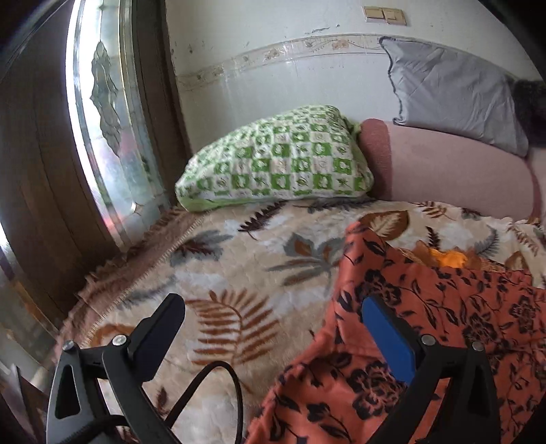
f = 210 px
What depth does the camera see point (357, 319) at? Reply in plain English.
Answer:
Point (357, 319) sits about 20.5 cm away.
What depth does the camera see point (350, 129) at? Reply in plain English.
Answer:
Point (350, 129) sits about 62.8 cm away.
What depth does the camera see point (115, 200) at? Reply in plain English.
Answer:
Point (115, 200) sits about 68.1 cm away.
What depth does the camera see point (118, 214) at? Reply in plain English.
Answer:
Point (118, 214) sits about 70.1 cm away.
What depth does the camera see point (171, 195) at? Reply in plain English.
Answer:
Point (171, 195) sits about 95.5 cm away.
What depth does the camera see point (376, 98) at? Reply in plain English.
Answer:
Point (376, 98) sits about 60.7 cm away.
